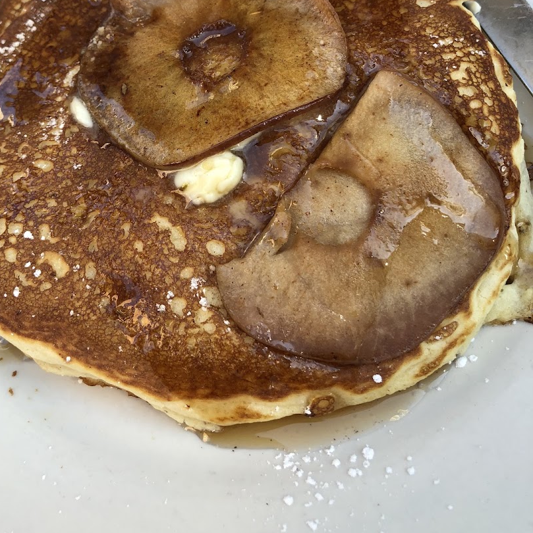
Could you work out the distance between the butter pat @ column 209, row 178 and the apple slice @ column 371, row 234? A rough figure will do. About 5 cm.
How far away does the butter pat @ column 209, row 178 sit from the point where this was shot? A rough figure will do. Its depth is about 22 cm.
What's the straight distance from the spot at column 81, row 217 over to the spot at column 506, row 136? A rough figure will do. It comes to 13 cm.
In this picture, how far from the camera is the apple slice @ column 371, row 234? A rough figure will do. The depth is 20 cm.
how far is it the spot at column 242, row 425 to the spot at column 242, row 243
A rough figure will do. It's about 5 cm.
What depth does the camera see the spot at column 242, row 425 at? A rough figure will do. Around 21 cm.
